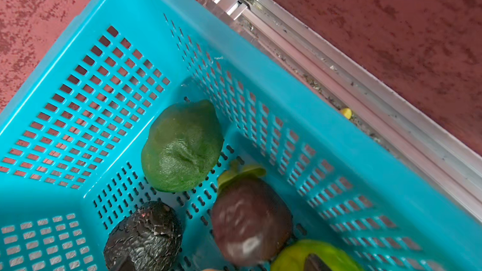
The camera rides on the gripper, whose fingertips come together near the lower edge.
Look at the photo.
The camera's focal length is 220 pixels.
What's the approach-axis offset to the teal basket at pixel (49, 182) from the fingertips, in centimeters? No need to be exact. Don't use digits.
thirteen centimetres
Along the gripper's pointing direction, how far is the fingertip plane from the green fruit at pixel (181, 149), in centimeters? No need to be exact. Don't use digits.
nine centimetres
vertical gripper-frame offset to the green fruit at pixel (181, 149), in centimeters? No need to be exact. Don't use digits.
up by one centimetre
Tell me the sideways distance I'd have to cover to line up with the teal basket. Measure in centimeters. No need to be exact. Don't use digits.
left by eighteen centimetres
